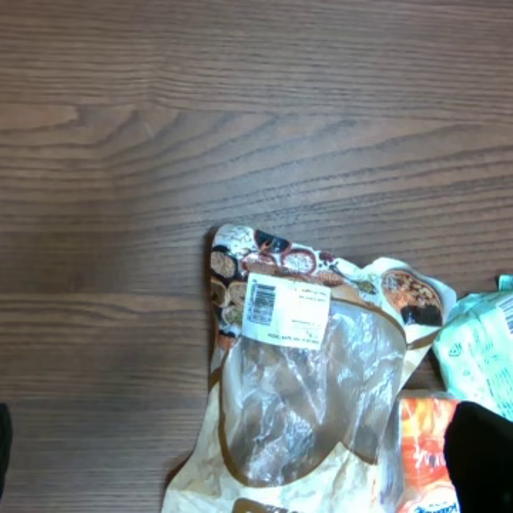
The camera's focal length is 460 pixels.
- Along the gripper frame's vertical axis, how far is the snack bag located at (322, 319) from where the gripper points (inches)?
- down: 3.1 inches
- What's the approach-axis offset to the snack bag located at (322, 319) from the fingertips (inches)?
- 6.1 inches
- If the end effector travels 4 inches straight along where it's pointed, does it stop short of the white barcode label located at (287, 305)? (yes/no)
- yes
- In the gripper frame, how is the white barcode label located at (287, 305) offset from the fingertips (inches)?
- right: 1.4 inches, down: 2.8 inches, forward: 6.3 inches
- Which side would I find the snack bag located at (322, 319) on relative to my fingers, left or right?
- right
